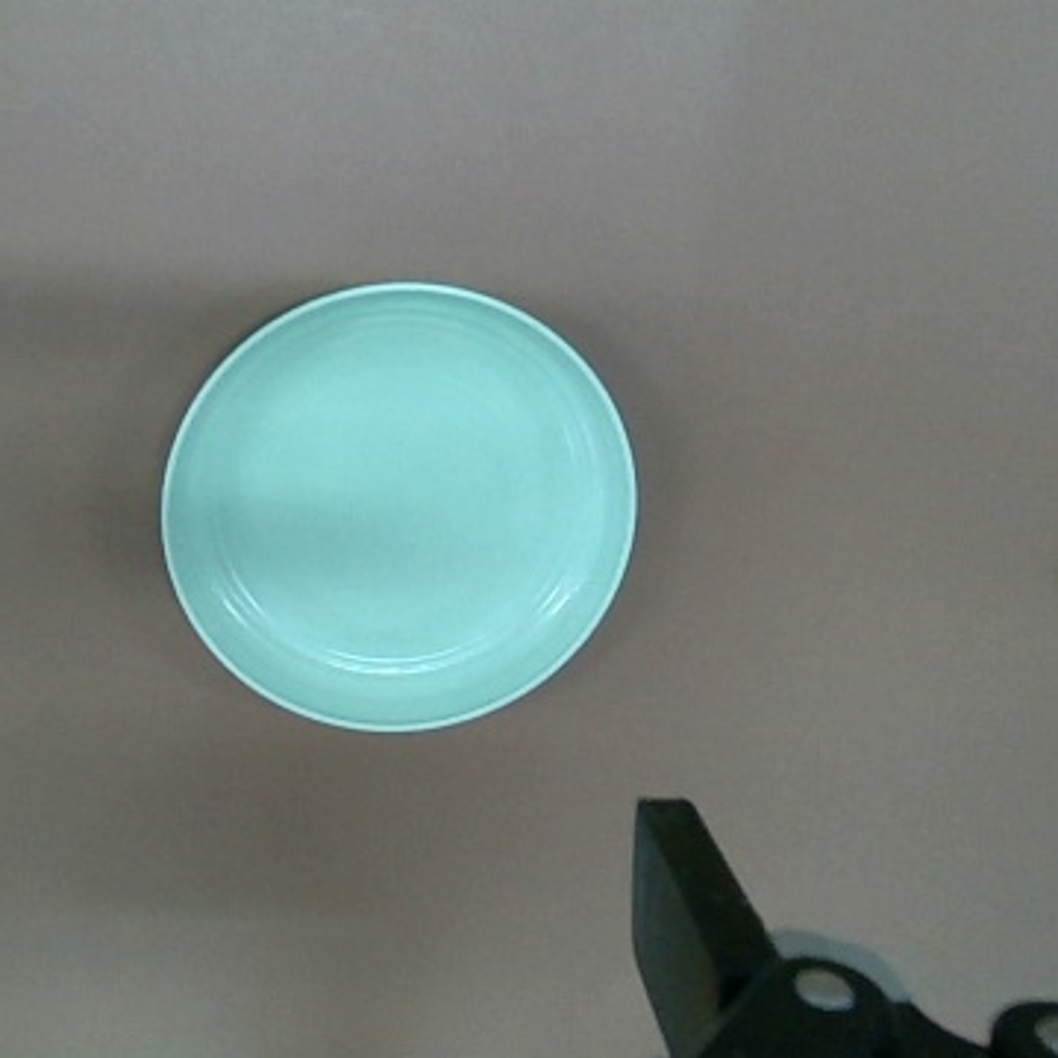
<question>Teleop here, how wide is the plate so I can set the jaws? (in millimeters)</question>
<answer>197 mm.</answer>
<question>Estimate the distance between the camera and the plate. (in millimeters)</question>
<answer>496 mm.</answer>
